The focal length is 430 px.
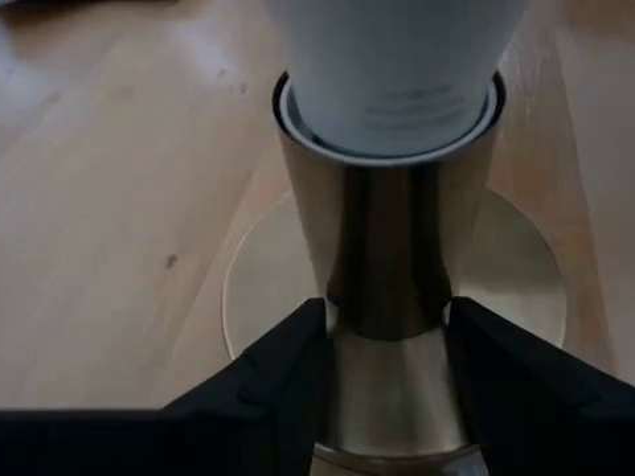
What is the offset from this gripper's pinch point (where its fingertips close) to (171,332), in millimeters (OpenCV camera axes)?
(-64, 11, 32)

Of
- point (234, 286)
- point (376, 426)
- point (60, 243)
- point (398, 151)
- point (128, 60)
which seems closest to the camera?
point (398, 151)

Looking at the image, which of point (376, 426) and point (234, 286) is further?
point (234, 286)

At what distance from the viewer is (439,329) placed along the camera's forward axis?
0.351ft

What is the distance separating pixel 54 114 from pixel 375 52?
233 mm

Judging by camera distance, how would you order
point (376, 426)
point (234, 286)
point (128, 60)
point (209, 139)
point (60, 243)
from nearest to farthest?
1. point (376, 426)
2. point (234, 286)
3. point (60, 243)
4. point (209, 139)
5. point (128, 60)

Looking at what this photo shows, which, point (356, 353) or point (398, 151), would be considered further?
point (356, 353)

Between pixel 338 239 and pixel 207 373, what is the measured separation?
0.074 m

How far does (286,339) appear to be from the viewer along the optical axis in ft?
0.259

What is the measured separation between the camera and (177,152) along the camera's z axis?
0.198 m

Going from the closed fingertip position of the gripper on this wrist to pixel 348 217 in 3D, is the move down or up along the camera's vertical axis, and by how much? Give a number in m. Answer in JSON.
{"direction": "up", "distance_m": 0.023}

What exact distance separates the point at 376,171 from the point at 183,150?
15.4 cm

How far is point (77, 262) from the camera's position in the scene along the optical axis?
16.5cm

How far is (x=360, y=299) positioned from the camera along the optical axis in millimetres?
91

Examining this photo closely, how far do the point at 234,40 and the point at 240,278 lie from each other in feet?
0.575

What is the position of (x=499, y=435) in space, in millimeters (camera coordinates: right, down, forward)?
(33, 36, 75)

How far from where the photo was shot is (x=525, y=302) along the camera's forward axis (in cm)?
12.5

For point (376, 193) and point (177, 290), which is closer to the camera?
point (376, 193)

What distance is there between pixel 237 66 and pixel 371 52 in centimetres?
20.5

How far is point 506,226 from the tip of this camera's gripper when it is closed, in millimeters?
67

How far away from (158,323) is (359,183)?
10.3cm

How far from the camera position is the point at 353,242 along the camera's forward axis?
78mm

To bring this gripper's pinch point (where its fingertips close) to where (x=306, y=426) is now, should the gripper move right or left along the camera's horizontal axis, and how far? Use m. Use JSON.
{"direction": "left", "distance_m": 0.020}

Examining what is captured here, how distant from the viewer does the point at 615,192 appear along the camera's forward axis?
0.155 meters

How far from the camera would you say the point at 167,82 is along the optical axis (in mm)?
237

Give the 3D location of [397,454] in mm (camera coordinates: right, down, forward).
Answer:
(18, 48, 93)

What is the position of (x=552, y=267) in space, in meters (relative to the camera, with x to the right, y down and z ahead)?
(0.077, 0.010, 0.135)
